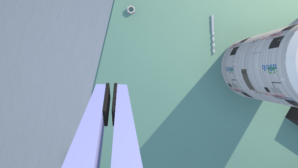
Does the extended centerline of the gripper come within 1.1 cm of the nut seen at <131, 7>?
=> No.
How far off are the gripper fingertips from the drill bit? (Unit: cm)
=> Roughly 18.5 cm.
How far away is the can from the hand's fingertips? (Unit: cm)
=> Roughly 13.2 cm.
